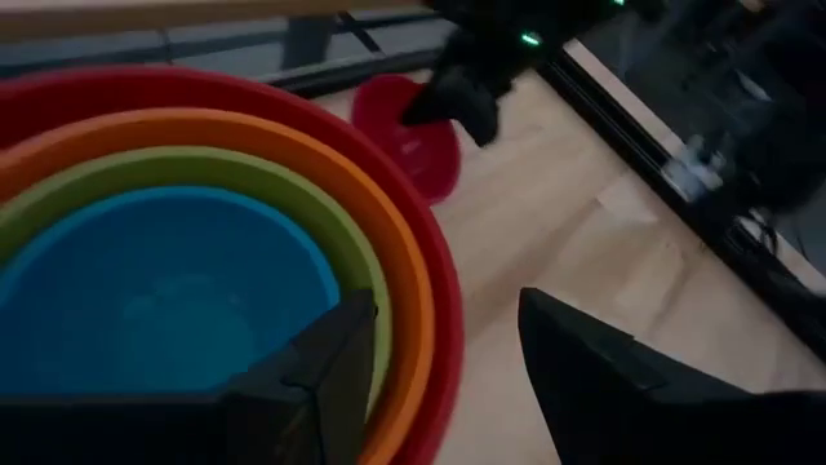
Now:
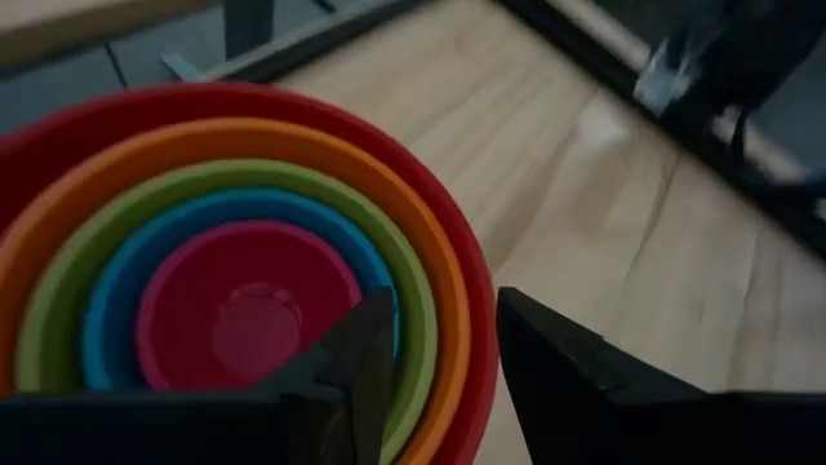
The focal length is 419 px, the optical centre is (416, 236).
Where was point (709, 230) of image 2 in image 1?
[725, 332]
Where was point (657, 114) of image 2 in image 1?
[688, 201]
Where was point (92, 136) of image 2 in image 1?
[93, 100]
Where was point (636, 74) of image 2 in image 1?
[667, 160]
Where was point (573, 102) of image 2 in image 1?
[597, 177]
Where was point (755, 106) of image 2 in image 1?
[787, 211]
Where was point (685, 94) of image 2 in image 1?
[717, 188]
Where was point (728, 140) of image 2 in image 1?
[755, 244]
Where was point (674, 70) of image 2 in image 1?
[705, 163]
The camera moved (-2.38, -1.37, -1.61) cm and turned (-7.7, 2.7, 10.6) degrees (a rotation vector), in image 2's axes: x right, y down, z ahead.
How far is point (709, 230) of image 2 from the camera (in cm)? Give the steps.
Same point in image 1: (725, 332)
Lens distortion: small
With the camera's turn undone = (725, 332) rotated by (7.7, -2.7, -10.6) degrees = (699, 219)
Shift in y = 219 − 230 = -11 px
Pixels from centre = 219 − 236 = -17 px
Depth = (focal length × move down − pixels from centre × move ahead) ÷ shift = (419 × (-1.37) − (-17) × (-1.61)) ÷ (-11) = (-574.03 − 27.37) ÷ (-11) = -601.4 ÷ (-11) = 54.7 cm
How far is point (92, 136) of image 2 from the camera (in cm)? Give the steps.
Same point in image 1: (93, 100)
Lens distortion: small
With the camera's turn undone = (93, 100) rotated by (7.7, -2.7, -10.6) degrees = (17, 99)
Shift in x = 17 − 92 = -75 px
Pixels from centre = 17 − 416 = -399 px
Depth = (focal length × move right − pixels from centre × move ahead) ÷ shift = (419 × (-2.38) − (-399) × (-1.61)) ÷ (-75) = (-997.22 − 642.39) ÷ (-75) = -1639.61 ÷ (-75) = 21.9 cm
